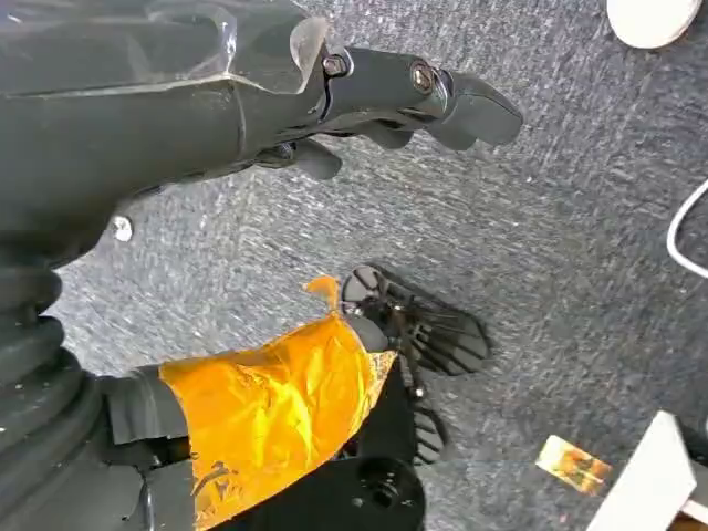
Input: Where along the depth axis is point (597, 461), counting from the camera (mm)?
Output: Roughly 598 mm from the viewpoint.
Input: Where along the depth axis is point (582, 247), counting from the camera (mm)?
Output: Roughly 567 mm from the viewpoint.
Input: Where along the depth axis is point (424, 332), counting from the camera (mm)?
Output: Roughly 670 mm from the viewpoint.
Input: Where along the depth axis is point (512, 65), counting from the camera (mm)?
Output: Roughly 574 mm from the viewpoint.
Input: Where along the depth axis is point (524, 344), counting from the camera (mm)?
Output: Roughly 624 mm from the viewpoint.
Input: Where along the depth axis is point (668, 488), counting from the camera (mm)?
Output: Roughly 463 mm from the viewpoint.
